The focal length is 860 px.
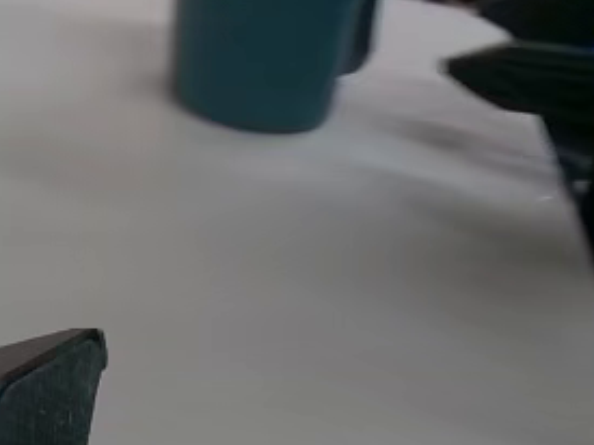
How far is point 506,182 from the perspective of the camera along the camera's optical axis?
0.361 meters

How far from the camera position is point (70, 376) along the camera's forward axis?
0.300 feet

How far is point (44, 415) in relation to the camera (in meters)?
0.082

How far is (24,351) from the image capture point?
0.087 meters

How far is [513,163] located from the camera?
38.2 cm

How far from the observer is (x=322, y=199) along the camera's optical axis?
318mm

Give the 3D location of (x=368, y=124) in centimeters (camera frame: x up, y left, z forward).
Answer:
(4.4, -3.2, 39.0)

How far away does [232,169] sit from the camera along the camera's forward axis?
32.8cm

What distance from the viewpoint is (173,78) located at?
37.8 centimetres

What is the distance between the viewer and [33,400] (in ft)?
0.263
